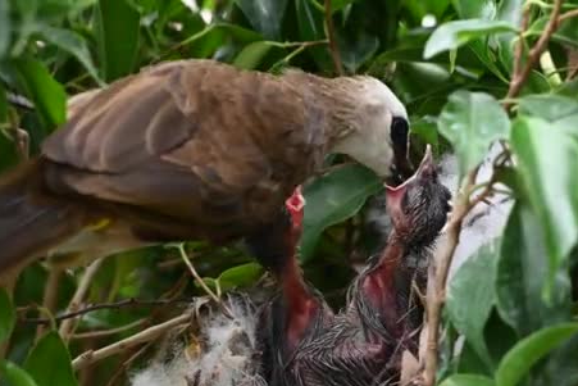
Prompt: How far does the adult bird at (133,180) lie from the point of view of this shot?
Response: 63.3 cm

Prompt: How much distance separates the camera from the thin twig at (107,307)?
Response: 71.8 cm

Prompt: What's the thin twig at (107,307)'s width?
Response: 0.2 cm

